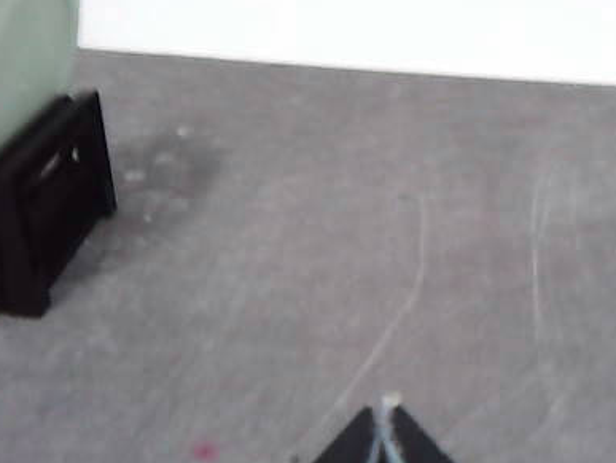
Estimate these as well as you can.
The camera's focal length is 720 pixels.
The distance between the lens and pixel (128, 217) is 45.8 cm.
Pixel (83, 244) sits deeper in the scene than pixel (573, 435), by 13.1 cm.
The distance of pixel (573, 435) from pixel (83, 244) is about 28.9 cm.
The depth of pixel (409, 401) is 31.9 cm.
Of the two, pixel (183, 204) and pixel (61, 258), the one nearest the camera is pixel (61, 258).
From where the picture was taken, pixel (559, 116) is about 63.3 cm away.
